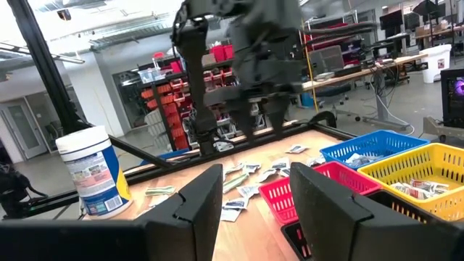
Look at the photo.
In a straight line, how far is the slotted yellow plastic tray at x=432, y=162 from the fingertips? 43.1 cm
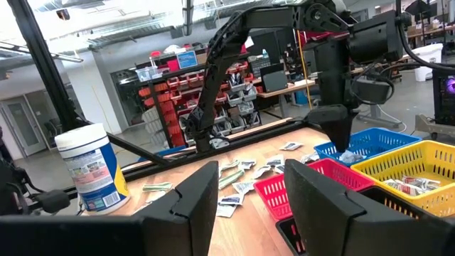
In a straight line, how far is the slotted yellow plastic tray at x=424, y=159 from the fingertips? 43.1 cm
